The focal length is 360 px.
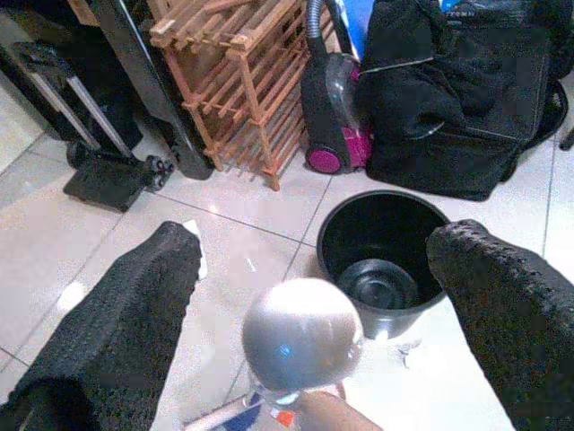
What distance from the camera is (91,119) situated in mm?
1114

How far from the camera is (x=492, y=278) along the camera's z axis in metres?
0.078

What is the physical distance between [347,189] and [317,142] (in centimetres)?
15.8

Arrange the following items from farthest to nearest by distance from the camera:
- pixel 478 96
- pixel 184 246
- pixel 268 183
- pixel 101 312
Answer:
pixel 268 183
pixel 478 96
pixel 184 246
pixel 101 312

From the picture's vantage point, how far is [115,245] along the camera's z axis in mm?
1059

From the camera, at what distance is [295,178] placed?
108.1 cm

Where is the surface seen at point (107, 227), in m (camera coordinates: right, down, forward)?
(-0.548, 0.046, 1.102)

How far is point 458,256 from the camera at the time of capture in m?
0.092

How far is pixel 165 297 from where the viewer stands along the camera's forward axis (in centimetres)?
7.9

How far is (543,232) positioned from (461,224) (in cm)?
96.9

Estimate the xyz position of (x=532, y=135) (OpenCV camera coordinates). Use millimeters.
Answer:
(518, -163, 763)

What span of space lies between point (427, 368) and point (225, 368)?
0.441 metres

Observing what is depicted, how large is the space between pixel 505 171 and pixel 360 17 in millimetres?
540

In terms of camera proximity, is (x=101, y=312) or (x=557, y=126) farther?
(x=557, y=126)

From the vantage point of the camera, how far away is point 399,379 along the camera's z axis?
75.7 centimetres

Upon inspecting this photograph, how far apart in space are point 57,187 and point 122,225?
0.340 meters

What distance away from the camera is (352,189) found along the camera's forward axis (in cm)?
102.4

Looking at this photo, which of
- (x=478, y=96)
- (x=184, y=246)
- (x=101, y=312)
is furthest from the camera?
(x=478, y=96)

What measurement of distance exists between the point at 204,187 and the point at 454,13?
0.873 metres

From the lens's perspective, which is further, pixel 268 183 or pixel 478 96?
pixel 268 183

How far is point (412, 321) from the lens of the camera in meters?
0.716

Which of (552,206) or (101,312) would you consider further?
(552,206)

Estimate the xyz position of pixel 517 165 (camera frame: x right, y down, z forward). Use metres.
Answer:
(0.628, -0.128, 0.987)
